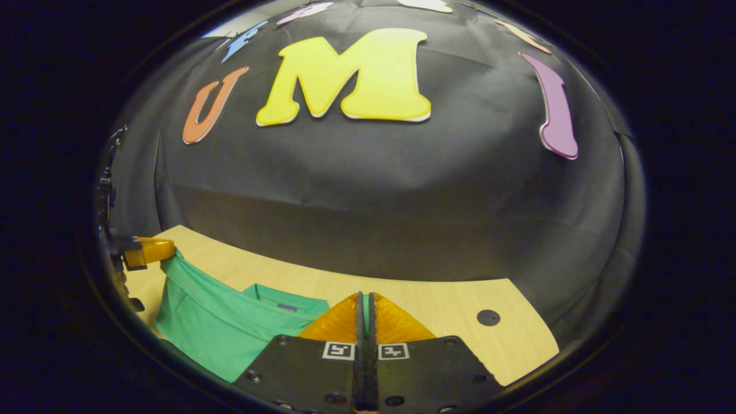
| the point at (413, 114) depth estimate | 245 millimeters |
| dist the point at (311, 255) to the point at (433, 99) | 416 millimeters |
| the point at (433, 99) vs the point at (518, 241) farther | the point at (518, 241) |
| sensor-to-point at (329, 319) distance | 92 millimeters |
